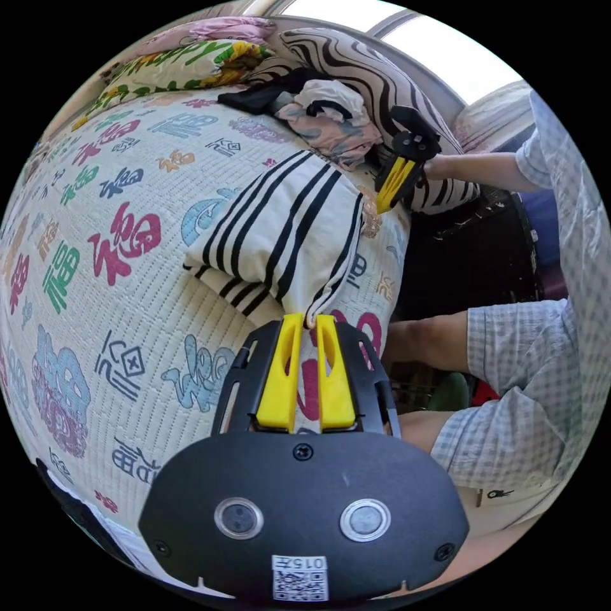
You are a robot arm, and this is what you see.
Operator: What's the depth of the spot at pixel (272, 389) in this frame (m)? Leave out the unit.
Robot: 0.072
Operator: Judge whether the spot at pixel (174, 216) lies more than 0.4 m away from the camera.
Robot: No.
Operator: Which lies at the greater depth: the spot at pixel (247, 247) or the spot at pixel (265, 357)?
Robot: spot at pixel (247, 247)
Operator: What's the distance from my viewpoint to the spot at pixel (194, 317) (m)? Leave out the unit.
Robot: 0.196
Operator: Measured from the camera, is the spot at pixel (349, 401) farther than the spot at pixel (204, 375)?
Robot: No.
